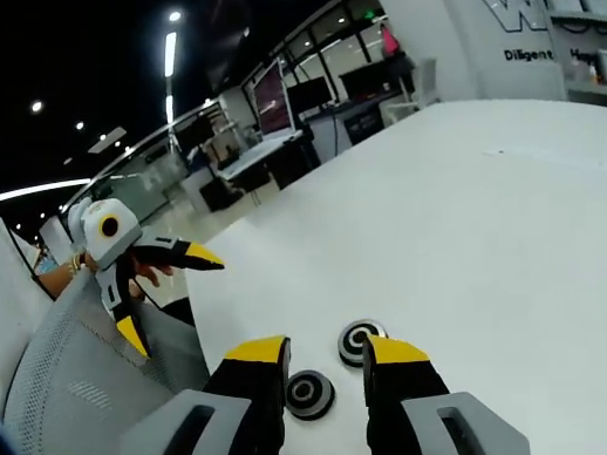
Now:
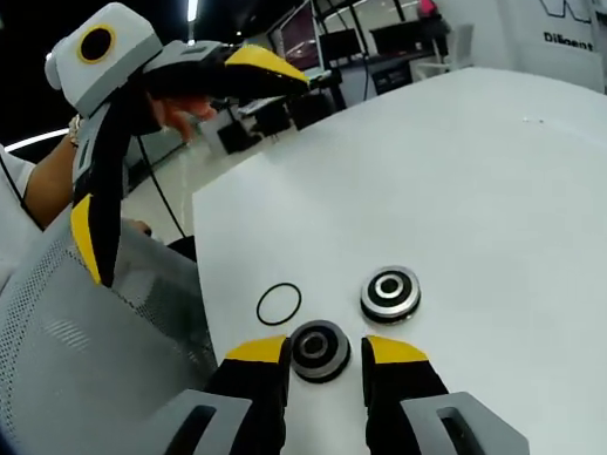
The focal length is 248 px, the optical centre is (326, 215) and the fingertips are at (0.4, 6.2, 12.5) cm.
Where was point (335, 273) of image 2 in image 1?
[317, 328]
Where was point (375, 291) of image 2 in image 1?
[349, 342]
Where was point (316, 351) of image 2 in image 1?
[305, 394]
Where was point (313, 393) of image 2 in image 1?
[304, 428]
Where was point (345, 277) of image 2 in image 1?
[326, 328]
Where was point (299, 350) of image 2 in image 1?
[291, 394]
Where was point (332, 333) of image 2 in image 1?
[317, 379]
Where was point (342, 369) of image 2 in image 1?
[328, 408]
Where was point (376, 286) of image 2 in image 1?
[349, 338]
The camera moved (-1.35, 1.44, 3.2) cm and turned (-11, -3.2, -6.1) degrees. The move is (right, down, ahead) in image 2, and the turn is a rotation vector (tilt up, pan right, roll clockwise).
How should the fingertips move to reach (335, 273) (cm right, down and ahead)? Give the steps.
In image 1: (317, 328)
Lens distortion: too large to triangulate
Estimated depth ~ 21.1 cm
Right of the camera ~ 0.8 cm
Down from the camera ~ 5.1 cm
Offset = (right, down, depth) - fingertips = (0.8, 5.1, 21.1) - (0.4, 6.2, 12.5) = (0.4, -1.1, 8.6) cm
Between the fingers? no
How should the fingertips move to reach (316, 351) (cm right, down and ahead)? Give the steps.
In image 1: (305, 394)
Lens distortion: too large to triangulate
Estimated depth ~ 13.9 cm
Right of the camera ~ -0.6 cm
Down from the camera ~ 8.5 cm
Offset = (right, down, depth) - fingertips = (-0.6, 8.5, 13.9) - (0.4, 6.2, 12.5) = (-1.0, 2.3, 1.4) cm
Between the fingers? no
